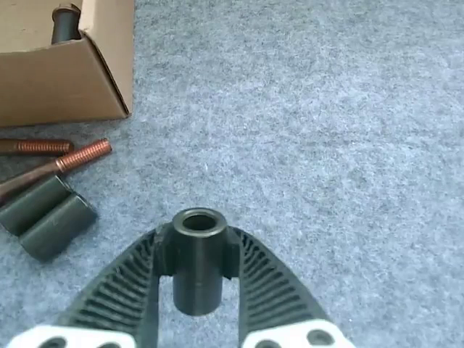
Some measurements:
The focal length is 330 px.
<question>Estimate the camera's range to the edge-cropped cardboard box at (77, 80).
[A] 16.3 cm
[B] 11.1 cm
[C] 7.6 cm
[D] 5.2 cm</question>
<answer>A</answer>
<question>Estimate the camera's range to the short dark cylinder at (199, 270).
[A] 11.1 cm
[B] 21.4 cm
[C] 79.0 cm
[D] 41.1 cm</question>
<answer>A</answer>
